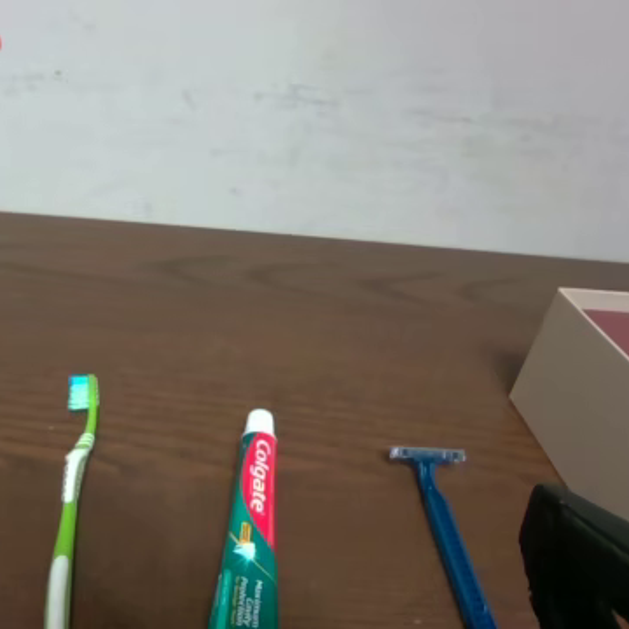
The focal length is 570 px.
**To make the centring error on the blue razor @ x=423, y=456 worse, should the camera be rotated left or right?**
Left.

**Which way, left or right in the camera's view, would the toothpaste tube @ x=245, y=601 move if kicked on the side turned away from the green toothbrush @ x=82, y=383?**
Left.

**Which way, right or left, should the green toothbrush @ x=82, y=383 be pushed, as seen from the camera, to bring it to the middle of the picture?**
Right.

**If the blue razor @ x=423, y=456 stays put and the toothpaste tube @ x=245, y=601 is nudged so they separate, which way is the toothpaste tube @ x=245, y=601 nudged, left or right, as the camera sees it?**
Left.

